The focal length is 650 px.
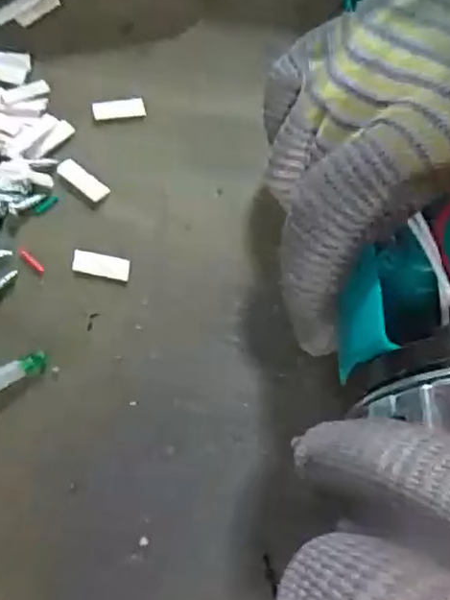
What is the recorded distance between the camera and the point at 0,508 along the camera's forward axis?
0.200 meters

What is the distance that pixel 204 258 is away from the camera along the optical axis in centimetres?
22.6

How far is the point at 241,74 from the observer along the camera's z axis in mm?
252

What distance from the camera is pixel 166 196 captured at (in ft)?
0.769

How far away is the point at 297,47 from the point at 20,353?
0.134 metres

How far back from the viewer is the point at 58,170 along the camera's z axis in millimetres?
238

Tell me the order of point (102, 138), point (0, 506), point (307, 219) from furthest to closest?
point (102, 138)
point (0, 506)
point (307, 219)

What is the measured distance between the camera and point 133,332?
0.717ft

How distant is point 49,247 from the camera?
0.753 ft

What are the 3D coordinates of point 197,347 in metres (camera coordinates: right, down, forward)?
(-0.009, 0.016, 0.218)

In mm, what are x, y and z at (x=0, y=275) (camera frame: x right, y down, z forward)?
(-77, -9, 225)

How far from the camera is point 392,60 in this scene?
0.164 m

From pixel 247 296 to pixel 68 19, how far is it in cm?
13.9

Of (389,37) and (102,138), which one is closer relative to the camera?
(389,37)

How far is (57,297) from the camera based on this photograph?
223 mm

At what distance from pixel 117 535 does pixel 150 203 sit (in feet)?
0.370

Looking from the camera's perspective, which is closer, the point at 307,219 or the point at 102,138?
the point at 307,219

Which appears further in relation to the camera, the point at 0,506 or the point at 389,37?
the point at 0,506

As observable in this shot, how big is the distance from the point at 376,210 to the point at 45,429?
0.412ft

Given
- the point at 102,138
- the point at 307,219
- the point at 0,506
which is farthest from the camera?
the point at 102,138

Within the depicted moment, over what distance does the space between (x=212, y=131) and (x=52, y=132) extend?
0.060 metres

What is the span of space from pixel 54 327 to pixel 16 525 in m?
0.063

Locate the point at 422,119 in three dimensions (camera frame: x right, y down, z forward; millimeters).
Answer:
(46, -42, 148)
